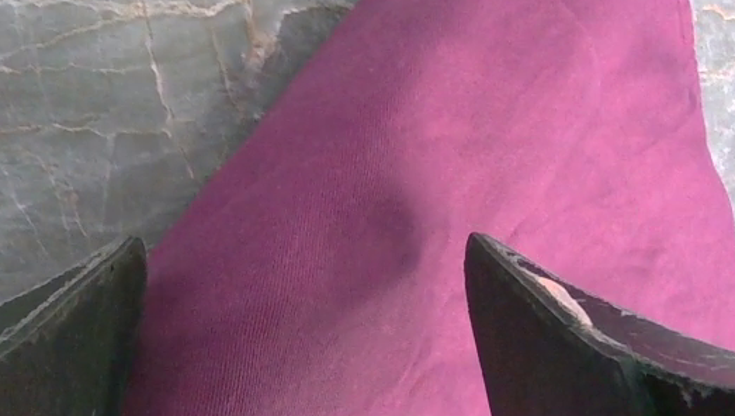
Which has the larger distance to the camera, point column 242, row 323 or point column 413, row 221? Point column 413, row 221
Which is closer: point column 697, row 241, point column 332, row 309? Point column 332, row 309
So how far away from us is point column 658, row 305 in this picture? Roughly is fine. 243 millimeters
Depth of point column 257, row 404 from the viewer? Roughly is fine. 127 millimeters
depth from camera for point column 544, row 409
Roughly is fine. 102 millimeters
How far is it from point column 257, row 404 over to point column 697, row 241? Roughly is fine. 204 millimeters
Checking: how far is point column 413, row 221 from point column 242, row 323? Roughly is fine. 49 millimeters
